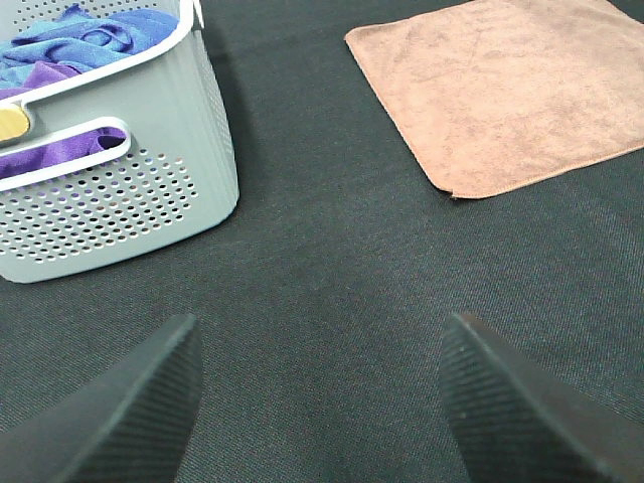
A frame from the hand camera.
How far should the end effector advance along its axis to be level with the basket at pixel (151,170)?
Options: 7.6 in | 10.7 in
10.7 in
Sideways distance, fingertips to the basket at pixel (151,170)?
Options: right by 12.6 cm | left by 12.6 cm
left by 12.6 cm
